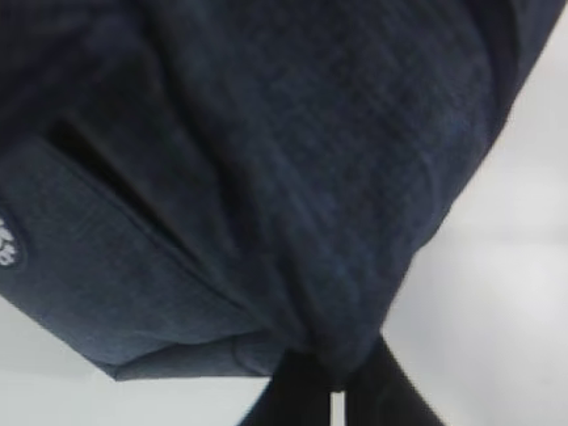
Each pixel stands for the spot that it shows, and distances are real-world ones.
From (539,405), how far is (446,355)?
0.049 m

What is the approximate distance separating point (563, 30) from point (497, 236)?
0.102 metres

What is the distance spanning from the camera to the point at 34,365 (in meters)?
0.220

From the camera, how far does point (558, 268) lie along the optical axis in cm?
27.7

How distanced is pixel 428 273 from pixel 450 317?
0.81 inches

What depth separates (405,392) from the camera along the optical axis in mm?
92

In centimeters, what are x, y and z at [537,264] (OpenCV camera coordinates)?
(11.0, 2.2, 27.4)

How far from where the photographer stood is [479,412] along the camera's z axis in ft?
0.855

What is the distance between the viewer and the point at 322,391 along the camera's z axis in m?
0.094

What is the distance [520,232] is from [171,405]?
0.520ft

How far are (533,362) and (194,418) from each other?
14.2 cm

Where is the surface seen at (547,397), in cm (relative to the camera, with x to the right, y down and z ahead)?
(11.2, 7.8, 26.9)

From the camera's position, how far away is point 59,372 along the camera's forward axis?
222 mm

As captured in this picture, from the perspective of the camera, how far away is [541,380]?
269mm

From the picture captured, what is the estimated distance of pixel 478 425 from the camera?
0.260 meters

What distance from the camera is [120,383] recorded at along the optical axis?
0.226m

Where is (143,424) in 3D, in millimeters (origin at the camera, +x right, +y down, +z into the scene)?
(-48, 72, 227)
